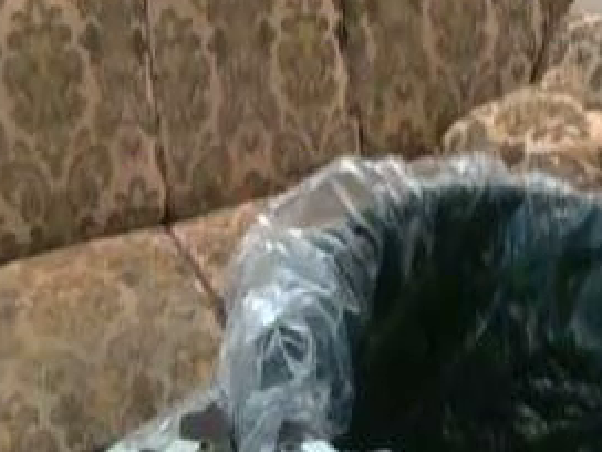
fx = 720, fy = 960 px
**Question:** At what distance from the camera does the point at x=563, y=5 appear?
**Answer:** About 217.3 centimetres.

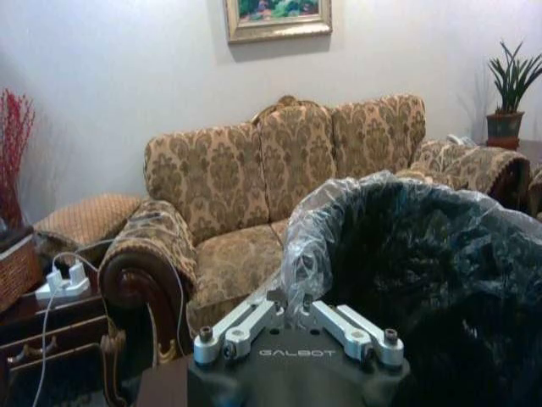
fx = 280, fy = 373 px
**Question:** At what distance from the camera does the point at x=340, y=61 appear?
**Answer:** About 219.2 centimetres.

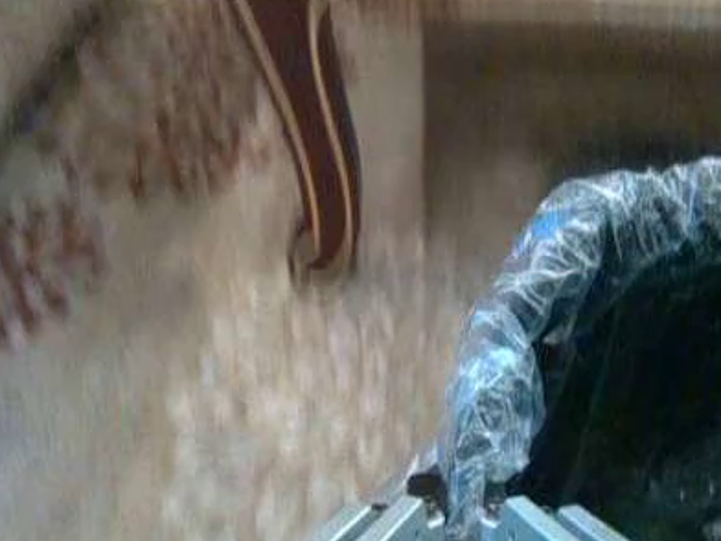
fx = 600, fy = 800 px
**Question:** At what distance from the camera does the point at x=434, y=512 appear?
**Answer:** About 15.7 centimetres.

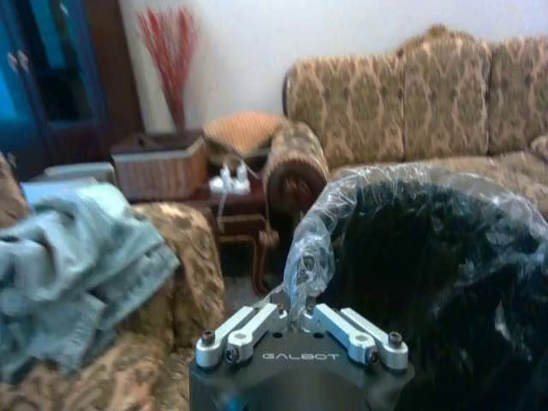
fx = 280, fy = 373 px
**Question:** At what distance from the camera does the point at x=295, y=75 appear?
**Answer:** About 177.8 centimetres.

